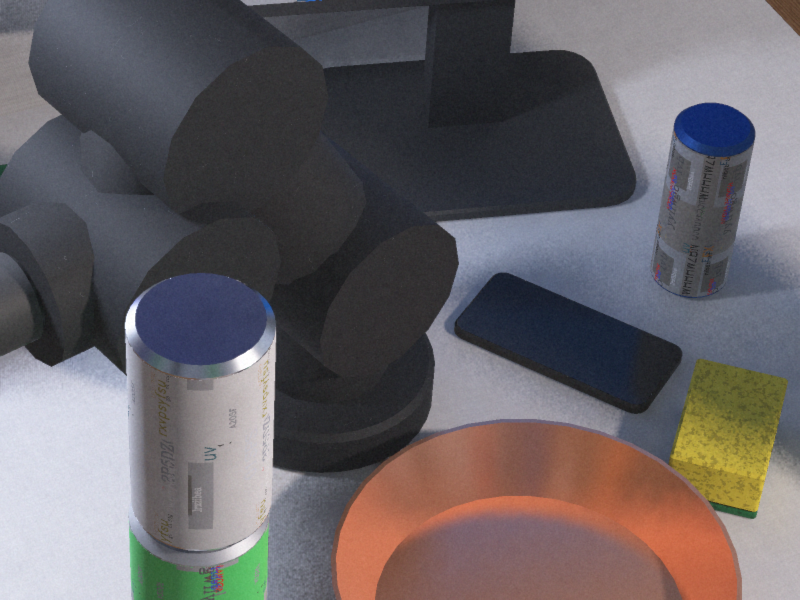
How far from the camera would you say the can at (200, 410) is? Tell me briefly. Looks like 3.6ft.
Distance of the point at (635, 171) from the lens? Answer in a sentence. That's 5.8ft.
What's the spatial distance between the point at (394, 366) and the can at (200, 410)? Tell me briefly. Estimated: 1.6ft.
Between the point at (394, 366) and the point at (246, 439), what's closest to the camera? Tell me briefly. Going with the point at (246, 439).
